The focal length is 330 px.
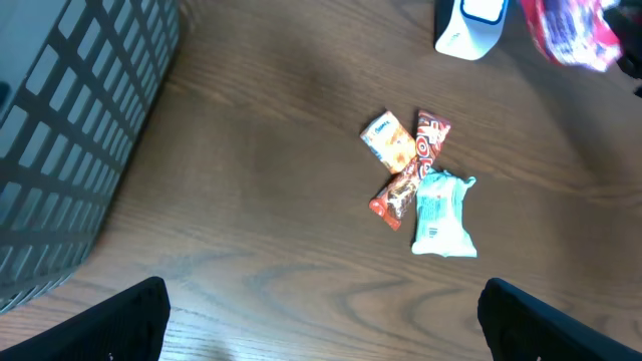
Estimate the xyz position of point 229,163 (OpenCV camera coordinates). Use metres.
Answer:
(-0.121, -0.021, 0.417)

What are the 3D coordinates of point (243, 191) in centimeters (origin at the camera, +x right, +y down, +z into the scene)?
(-10.2, 1.3, 41.5)

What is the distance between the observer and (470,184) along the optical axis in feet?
1.635

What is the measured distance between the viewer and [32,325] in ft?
1.105

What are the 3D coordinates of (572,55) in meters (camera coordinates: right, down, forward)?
(0.255, -0.128, 0.330)

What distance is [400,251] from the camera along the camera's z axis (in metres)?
0.452

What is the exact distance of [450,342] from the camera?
1.461 feet

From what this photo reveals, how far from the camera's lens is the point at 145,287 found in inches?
3.33

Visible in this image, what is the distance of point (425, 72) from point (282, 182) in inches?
11.51

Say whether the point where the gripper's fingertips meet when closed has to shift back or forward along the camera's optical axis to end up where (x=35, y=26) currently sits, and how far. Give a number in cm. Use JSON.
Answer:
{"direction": "forward", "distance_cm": 6.6}

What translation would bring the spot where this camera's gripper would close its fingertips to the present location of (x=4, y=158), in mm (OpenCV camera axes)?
(-159, -45, 67)

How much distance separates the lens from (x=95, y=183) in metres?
0.283

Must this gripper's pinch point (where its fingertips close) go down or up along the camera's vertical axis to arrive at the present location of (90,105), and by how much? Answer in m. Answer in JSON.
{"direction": "up", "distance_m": 0.086}

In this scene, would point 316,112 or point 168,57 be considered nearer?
point 168,57

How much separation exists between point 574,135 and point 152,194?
681 millimetres

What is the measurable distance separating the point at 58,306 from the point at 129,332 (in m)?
0.371

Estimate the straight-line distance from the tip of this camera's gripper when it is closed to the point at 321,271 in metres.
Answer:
0.336

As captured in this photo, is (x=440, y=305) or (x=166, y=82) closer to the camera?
(x=166, y=82)

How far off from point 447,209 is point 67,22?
0.453m

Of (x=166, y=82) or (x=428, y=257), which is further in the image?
(x=428, y=257)

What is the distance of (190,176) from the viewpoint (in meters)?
0.402

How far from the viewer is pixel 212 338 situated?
1.231 feet

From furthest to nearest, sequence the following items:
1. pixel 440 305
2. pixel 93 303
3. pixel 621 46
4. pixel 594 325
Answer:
pixel 594 325
pixel 440 305
pixel 93 303
pixel 621 46

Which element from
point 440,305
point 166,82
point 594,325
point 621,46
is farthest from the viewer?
point 594,325

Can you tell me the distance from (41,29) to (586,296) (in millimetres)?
712

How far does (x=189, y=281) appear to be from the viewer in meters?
0.380

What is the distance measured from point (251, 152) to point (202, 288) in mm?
176
